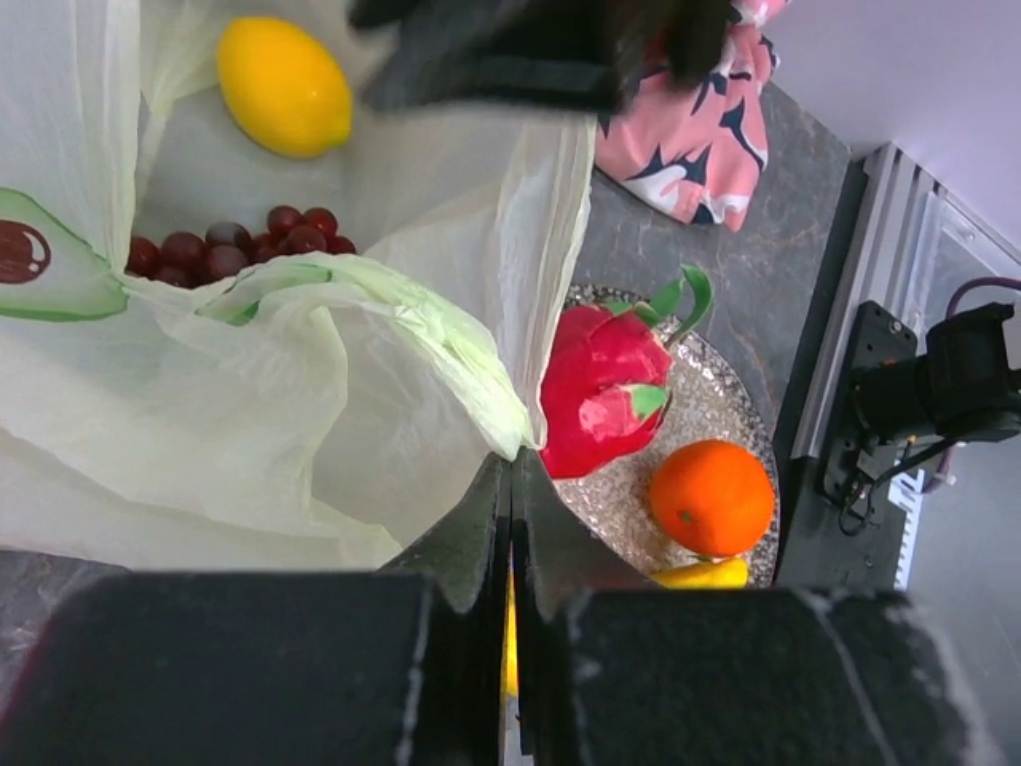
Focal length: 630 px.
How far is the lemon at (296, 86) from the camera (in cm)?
35.2
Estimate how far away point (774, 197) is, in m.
0.57
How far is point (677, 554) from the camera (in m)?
0.42
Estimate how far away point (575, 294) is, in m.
0.43
